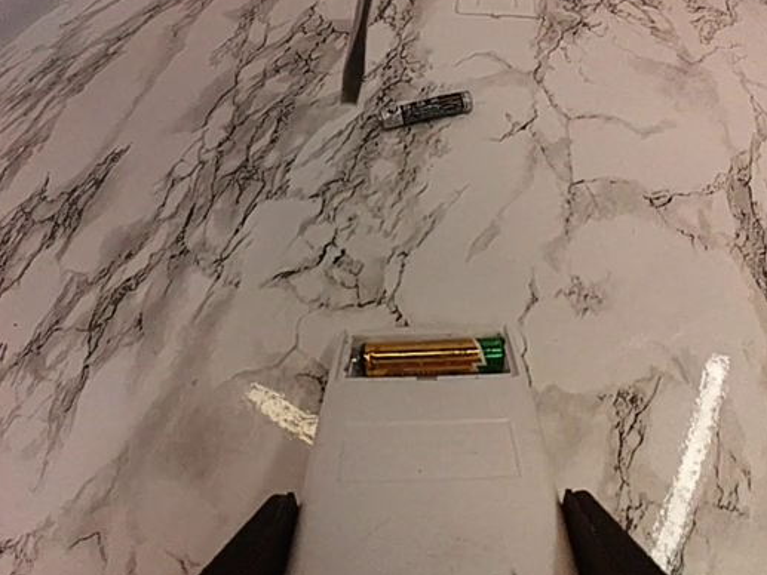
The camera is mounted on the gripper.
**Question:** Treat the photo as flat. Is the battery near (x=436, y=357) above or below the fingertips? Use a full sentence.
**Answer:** The battery near (x=436, y=357) appears above the fingertips in the photo.

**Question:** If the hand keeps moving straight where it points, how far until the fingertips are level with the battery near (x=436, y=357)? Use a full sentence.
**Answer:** Measured along the approach axis, the fingertips are short of the battery near (x=436, y=357) by 6.0 cm.

